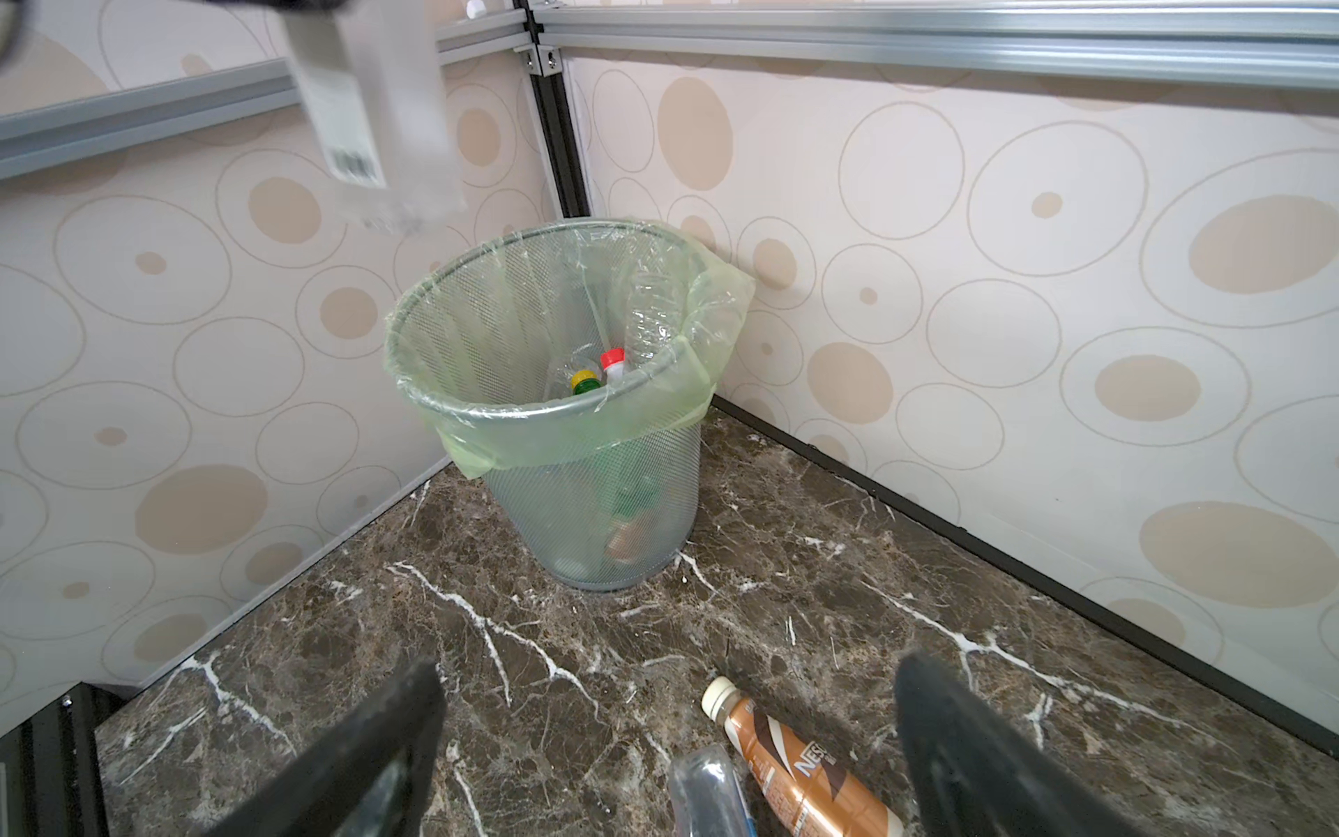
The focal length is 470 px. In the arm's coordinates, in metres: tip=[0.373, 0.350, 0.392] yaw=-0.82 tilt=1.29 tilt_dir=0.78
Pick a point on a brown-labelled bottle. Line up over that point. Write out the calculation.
Brown-labelled bottle: at (797, 768)
Where the gripper would land: below the image
Error right in the image ~ 0.070 m
Error up in the image ~ 0.050 m
Image right, in the arm's axes = (cos(yaw), sin(yaw)) = (cos(-0.82), sin(-0.82)) = (0.682, -0.731)
Image up, in the arm's axes = (-sin(yaw), cos(yaw)) = (0.731, 0.682)
Move = error right * image right + error up * image up = 0.070 * (0.682, -0.731) + 0.050 * (0.731, 0.682) = (0.084, -0.017) m
Goal = tip + move = (0.373, 0.350) + (0.084, -0.017) = (0.457, 0.333) m
Distance to move = sqrt(0.084**2 + (-0.017)**2) = 0.086 m
Already lined up (within 0.02 m)? 0.086 >= 0.02, so no
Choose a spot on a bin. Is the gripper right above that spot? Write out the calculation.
Bin: at (593, 522)
Where the gripper would land: below the image
Error right in the image ~ -0.084 m
Error up in the image ~ 0.207 m
Image right, in the arm's axes = (cos(yaw), sin(yaw)) = (cos(-0.82), sin(-0.82)) = (0.682, -0.731)
Image up, in the arm's axes = (-sin(yaw), cos(yaw)) = (0.731, 0.682)
Move = error right * image right + error up * image up = -0.084 * (0.682, -0.731) + 0.207 * (0.731, 0.682) = (0.094, 0.203) m
Goal = tip + move = (0.373, 0.350) + (0.094, 0.203) = (0.467, 0.553) m
Distance to move = sqrt(0.094**2 + 0.203**2) = 0.224 m
Lined up (within 0.02 m)? 0.224 >= 0.02, so no
